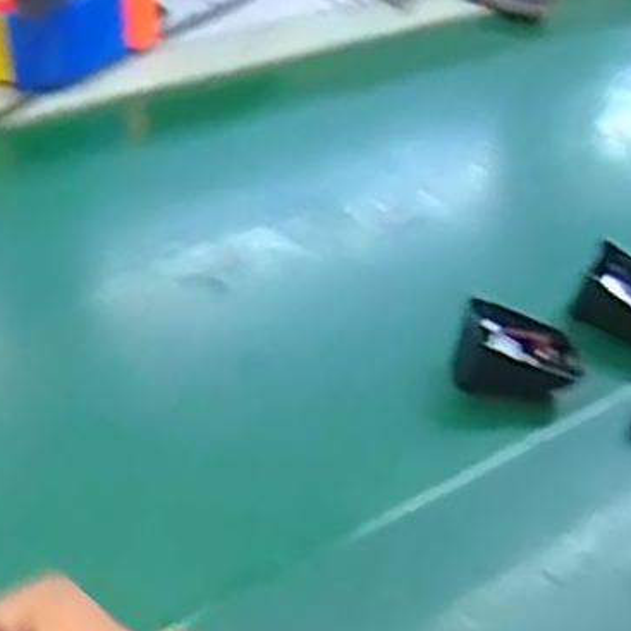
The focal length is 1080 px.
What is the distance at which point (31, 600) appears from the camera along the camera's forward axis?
32.6 cm

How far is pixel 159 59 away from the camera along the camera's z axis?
33.30 inches

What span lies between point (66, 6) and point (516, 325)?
42.9cm

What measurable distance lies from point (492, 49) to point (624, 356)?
406mm

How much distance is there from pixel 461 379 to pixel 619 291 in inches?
5.00

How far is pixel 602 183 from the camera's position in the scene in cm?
116.9

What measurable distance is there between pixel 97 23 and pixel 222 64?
12.7 cm

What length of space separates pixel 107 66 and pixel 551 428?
0.445 metres

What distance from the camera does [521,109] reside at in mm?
1072

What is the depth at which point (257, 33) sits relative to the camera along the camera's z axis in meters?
0.903

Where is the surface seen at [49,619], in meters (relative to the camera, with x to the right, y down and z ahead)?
(-0.080, 0.091, 0.322)

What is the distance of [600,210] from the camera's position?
47.30 inches

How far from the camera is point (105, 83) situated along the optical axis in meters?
0.831

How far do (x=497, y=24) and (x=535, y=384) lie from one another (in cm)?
48.2

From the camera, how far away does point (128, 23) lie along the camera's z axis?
32.04 inches

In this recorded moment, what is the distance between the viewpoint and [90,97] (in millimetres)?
827

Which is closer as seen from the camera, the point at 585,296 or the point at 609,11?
the point at 585,296

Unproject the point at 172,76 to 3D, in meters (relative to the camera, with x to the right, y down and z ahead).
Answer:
(-0.114, -0.192, 0.851)

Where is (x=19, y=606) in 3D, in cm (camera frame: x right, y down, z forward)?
(-9.1, 8.9, 32.7)

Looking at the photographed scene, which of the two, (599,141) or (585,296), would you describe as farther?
(599,141)
